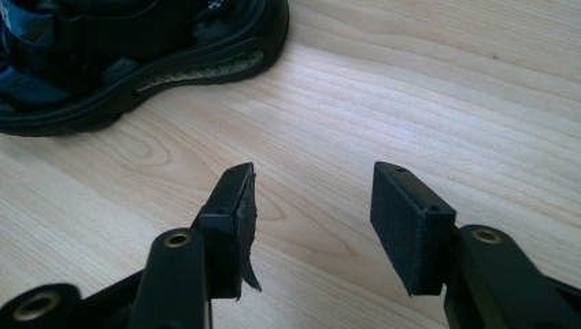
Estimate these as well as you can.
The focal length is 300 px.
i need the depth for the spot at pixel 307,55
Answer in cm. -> 18.2 cm
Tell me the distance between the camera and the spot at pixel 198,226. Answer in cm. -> 7.2 cm
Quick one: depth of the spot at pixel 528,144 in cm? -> 15.0 cm
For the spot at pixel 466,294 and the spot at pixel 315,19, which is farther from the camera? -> the spot at pixel 315,19
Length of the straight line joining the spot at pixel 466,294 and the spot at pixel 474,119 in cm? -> 12.1 cm
